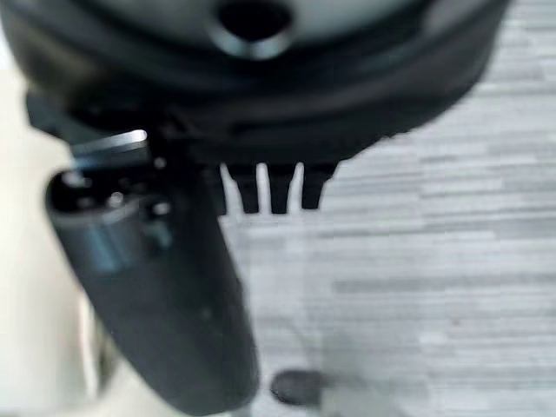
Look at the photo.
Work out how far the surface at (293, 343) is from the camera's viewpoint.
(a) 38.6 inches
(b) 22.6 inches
(b) 22.6 inches
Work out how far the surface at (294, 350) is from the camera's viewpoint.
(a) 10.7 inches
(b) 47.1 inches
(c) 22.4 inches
(c) 22.4 inches
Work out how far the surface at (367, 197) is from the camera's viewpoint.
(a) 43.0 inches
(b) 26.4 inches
(b) 26.4 inches
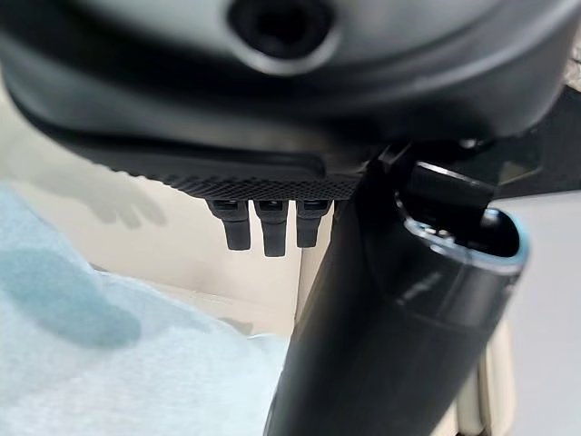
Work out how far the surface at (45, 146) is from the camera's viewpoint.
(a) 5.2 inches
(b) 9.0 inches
(b) 9.0 inches
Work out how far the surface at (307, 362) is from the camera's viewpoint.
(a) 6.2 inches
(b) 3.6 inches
(b) 3.6 inches
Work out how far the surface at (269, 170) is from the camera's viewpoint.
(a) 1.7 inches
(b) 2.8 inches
(b) 2.8 inches
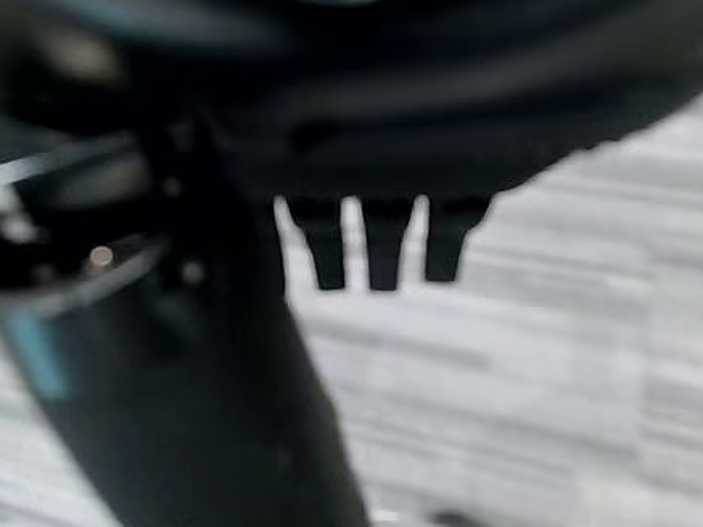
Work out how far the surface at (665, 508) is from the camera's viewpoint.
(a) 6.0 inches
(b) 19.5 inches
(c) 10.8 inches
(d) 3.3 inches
(b) 19.5 inches
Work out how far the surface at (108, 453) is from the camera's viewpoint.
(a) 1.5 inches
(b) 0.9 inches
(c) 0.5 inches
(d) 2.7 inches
(d) 2.7 inches
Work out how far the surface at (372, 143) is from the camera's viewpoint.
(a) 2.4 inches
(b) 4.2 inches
(a) 2.4 inches
